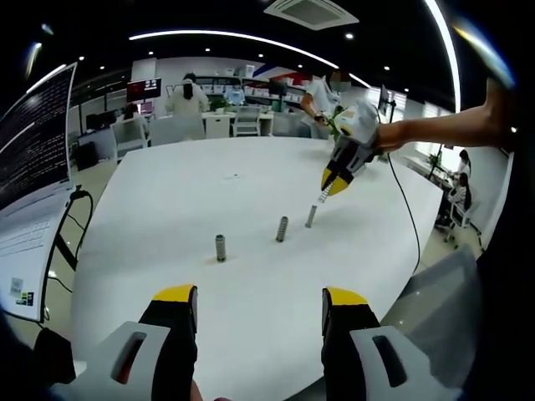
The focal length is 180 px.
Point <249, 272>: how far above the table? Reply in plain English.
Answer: It's 0 mm up.
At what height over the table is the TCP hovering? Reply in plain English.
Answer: The tips are 141 mm up.
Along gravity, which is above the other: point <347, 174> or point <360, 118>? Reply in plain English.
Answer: Point <360, 118> is higher.
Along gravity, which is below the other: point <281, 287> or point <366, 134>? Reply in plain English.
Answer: Point <281, 287> is lower.
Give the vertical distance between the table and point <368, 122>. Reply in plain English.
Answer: Its height is 262 mm.
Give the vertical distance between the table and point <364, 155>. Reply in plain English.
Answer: It's 198 mm up.
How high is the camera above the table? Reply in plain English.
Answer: The camera is at 254 mm.
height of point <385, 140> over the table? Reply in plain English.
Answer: It's 239 mm up.
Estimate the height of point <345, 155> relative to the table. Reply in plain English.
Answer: It's 180 mm up.
